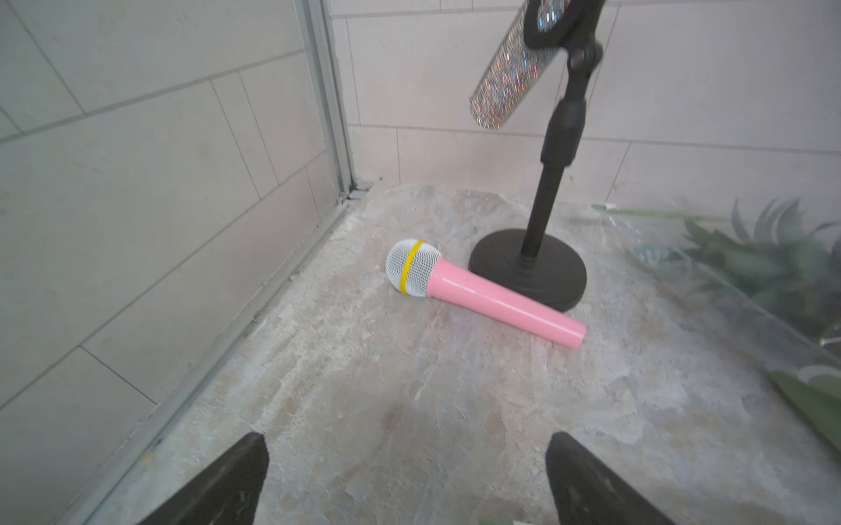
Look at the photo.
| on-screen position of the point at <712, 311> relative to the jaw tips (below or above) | above |
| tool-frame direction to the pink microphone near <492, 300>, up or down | down |
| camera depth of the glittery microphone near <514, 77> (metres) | 0.227 |
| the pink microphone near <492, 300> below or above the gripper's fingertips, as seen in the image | above |
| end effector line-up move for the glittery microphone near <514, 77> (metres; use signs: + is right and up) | 0.082, 0.114 |
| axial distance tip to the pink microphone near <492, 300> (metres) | 0.149 |
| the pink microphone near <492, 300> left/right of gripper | right |
